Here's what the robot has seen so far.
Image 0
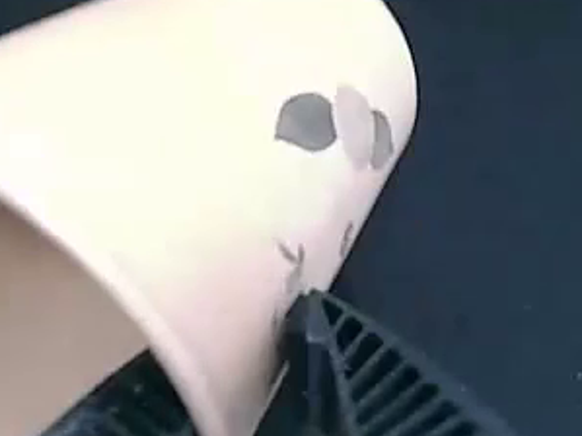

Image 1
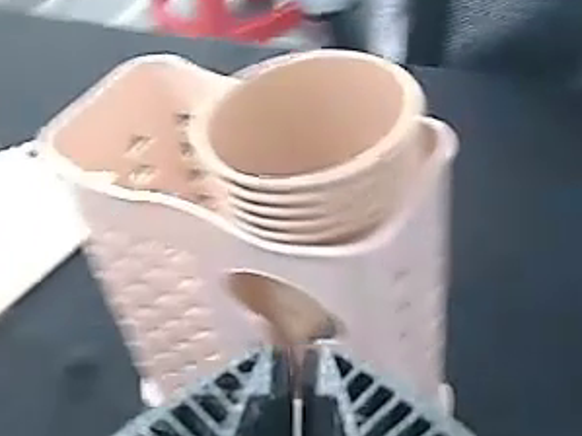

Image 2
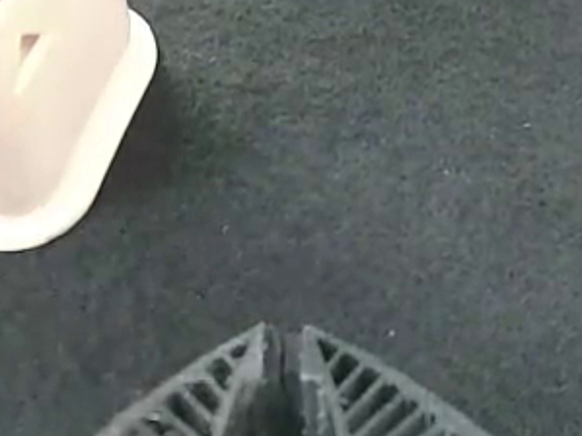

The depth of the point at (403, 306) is 8.3 inches.
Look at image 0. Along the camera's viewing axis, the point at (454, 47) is 9.0 inches out.
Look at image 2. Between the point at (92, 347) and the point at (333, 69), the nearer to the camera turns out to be the point at (92, 347).
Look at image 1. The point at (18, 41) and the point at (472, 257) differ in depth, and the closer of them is the point at (472, 257).
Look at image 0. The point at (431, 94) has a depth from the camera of 8.7 inches.
